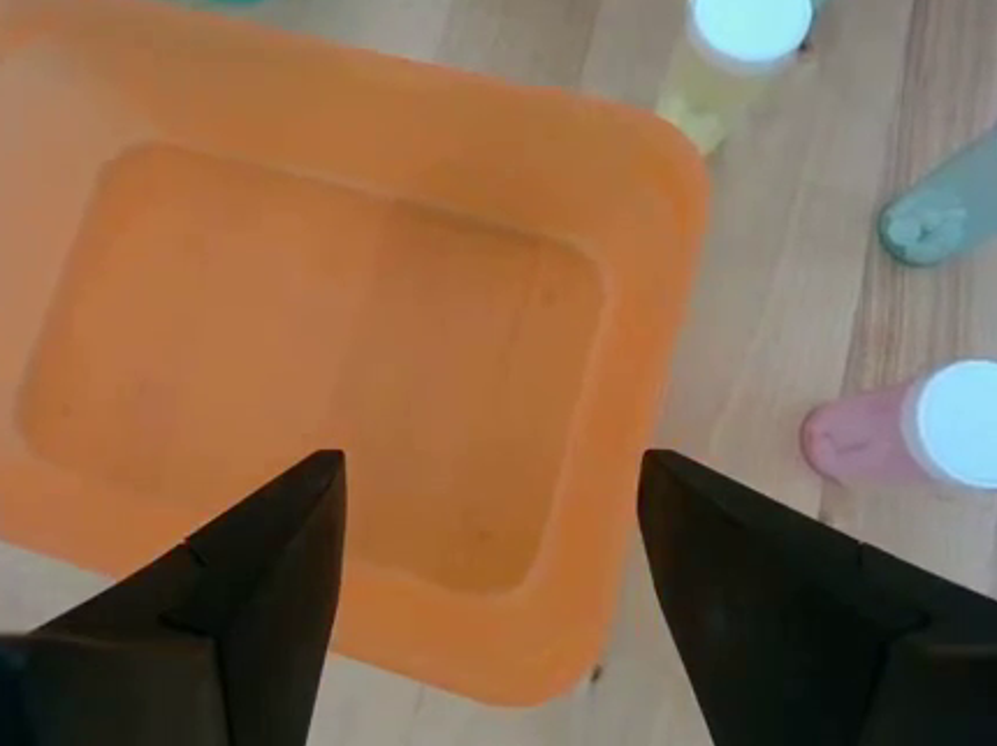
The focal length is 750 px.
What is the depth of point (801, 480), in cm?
21.3
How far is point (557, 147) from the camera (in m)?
0.180
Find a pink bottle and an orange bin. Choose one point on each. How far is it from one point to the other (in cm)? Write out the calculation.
Pink bottle: pixel (951, 427), depth ~ 15.3 cm
Orange bin: pixel (244, 246), depth ~ 23.6 cm
Difference in the image plane ~ 17.2 cm
Depth difference = 23.6 - 15.3 = 8.3 cm
Distance = sqrt(difference in the image plane**2 + depth difference**2) = sqrt(17.2**2 + 8.3**2) = 19.1 cm
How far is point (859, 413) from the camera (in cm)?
18.3
